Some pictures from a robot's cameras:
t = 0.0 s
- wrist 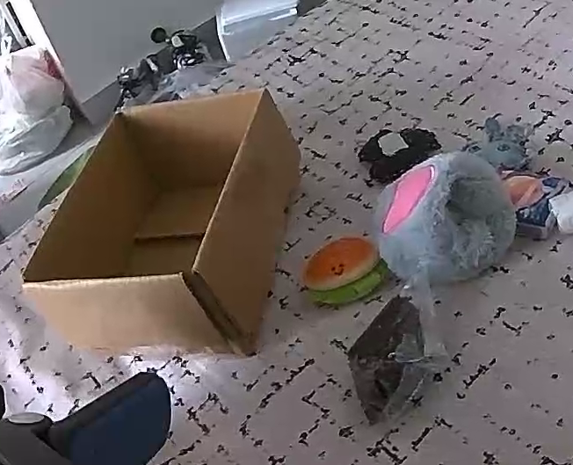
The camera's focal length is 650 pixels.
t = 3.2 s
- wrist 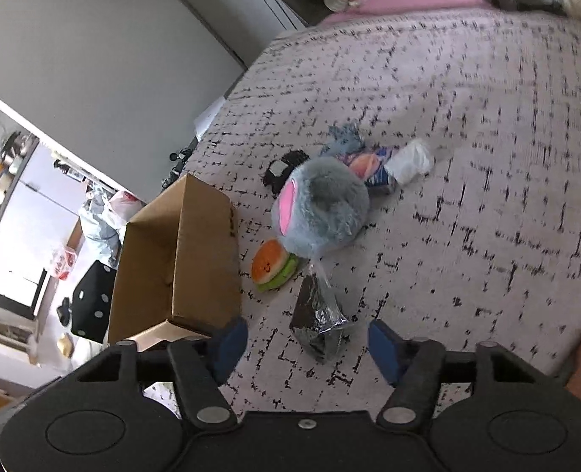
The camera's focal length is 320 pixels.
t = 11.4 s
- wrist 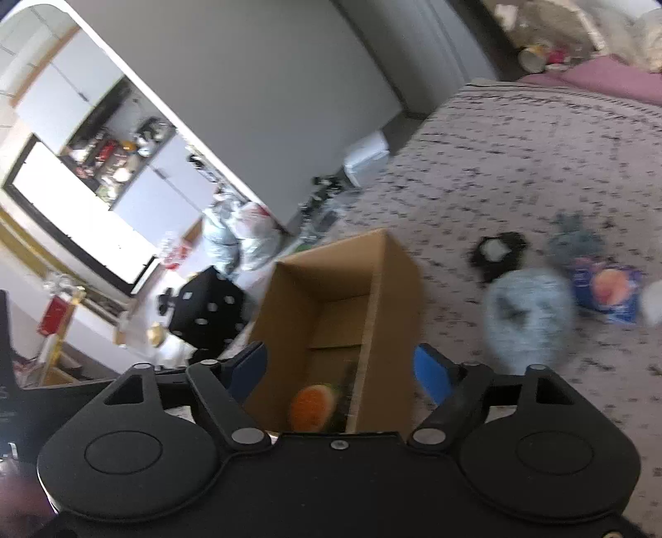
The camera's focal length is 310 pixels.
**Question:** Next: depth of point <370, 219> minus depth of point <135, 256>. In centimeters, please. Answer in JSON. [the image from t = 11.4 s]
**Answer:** {"result_cm": -204.4}

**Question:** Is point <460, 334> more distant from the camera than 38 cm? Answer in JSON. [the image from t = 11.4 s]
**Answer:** {"result": false}

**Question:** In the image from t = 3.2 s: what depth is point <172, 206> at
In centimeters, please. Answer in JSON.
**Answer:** {"result_cm": 42.3}

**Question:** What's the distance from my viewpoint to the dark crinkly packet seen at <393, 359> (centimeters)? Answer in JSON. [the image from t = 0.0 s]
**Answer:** {"result_cm": 37.3}

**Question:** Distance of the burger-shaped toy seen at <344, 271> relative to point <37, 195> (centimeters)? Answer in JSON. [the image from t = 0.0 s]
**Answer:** {"result_cm": 123.0}

